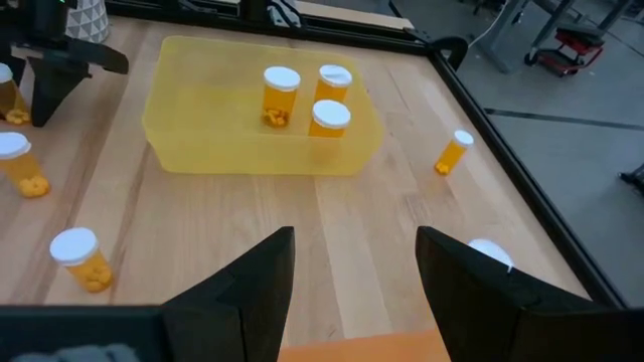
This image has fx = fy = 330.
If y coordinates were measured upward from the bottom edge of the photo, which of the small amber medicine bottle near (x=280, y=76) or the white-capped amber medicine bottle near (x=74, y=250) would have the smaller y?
the white-capped amber medicine bottle
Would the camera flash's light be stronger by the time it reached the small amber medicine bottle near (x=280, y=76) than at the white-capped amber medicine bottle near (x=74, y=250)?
no
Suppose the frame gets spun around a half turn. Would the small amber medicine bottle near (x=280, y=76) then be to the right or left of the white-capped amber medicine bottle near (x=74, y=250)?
left
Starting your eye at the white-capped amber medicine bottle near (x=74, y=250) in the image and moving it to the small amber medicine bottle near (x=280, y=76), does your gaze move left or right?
right
